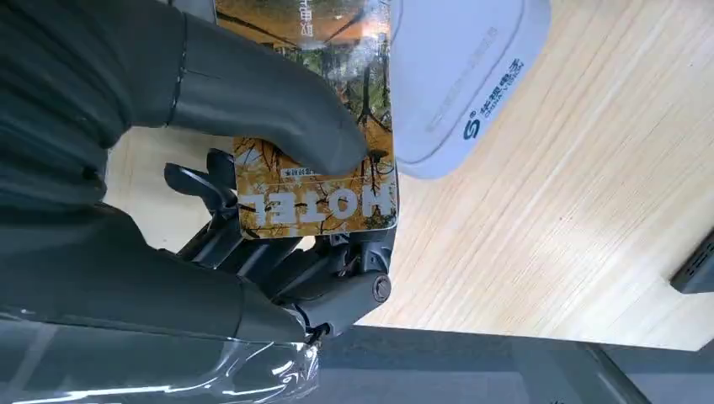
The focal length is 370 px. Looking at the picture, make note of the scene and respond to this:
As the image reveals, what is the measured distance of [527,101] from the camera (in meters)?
0.190

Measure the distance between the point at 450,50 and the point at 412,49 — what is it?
1.7cm

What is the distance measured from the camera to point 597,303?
13.10 inches

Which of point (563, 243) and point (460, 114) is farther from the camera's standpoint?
point (563, 243)

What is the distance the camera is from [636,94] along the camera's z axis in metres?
0.209

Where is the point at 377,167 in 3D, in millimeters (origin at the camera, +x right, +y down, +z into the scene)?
(6, -12, 117)

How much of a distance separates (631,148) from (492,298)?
0.458ft

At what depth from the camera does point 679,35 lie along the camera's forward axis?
19.4 cm

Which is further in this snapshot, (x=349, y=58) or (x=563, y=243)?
(x=563, y=243)

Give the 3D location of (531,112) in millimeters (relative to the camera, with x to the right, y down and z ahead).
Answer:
(93, -50, 194)

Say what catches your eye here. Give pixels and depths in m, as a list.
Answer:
- sensor (459, 76): 0.156 m
- card (316, 180): 0.116 m

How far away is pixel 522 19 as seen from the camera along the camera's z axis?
14.9 centimetres

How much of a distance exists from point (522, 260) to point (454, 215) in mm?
84

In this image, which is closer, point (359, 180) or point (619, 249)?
point (359, 180)

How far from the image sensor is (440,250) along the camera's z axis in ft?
0.767

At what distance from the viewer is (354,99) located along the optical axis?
11.3cm

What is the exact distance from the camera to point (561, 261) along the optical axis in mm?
280

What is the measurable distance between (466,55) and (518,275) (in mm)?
185
